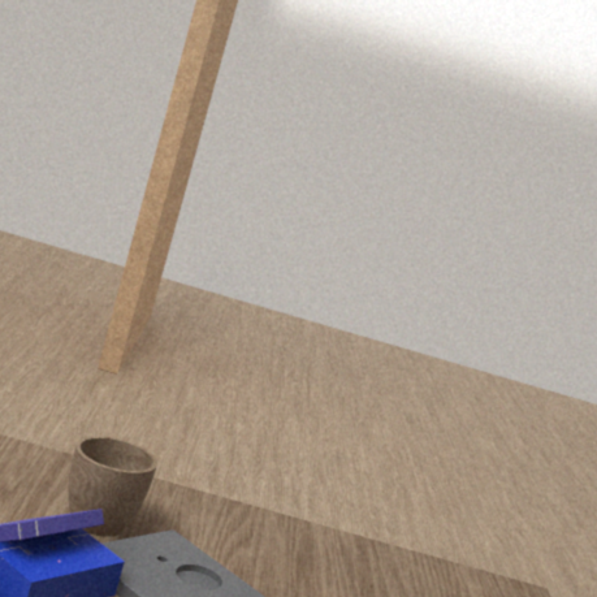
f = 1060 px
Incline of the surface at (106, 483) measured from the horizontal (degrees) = 88
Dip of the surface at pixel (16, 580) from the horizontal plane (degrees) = 89
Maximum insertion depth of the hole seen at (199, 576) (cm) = 0.6
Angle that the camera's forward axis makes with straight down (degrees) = 79
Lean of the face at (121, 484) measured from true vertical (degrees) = 2
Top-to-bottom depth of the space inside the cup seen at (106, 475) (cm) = 5.7
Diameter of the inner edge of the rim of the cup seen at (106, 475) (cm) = 5.8
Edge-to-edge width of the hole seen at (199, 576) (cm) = 3.5
